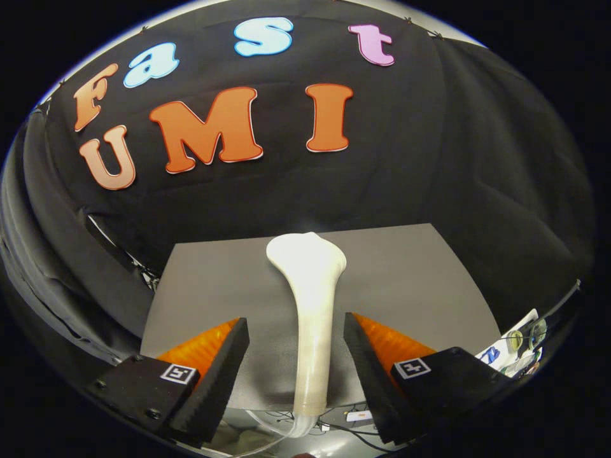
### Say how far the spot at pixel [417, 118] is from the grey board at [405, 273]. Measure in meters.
0.811 m

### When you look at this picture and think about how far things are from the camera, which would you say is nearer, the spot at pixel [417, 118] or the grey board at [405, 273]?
The grey board at [405, 273]

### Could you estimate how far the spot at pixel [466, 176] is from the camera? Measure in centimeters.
71.0 cm

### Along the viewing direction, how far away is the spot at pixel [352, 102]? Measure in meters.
0.636 m

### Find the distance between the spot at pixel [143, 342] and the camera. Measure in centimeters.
18.3 cm

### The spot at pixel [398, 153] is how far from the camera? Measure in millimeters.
818 mm

